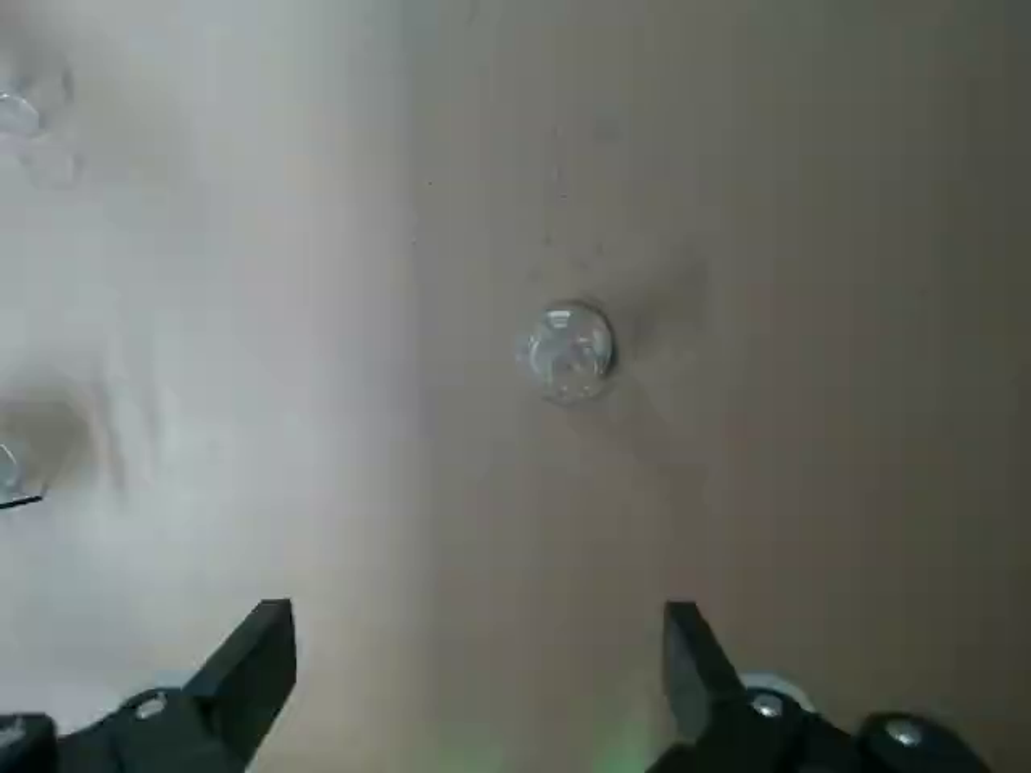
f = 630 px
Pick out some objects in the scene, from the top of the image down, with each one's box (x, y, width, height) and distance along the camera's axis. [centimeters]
clear glass: [0, 40, 81, 148], 56.4 cm
clear glass: [519, 301, 96, 103], 59.2 cm

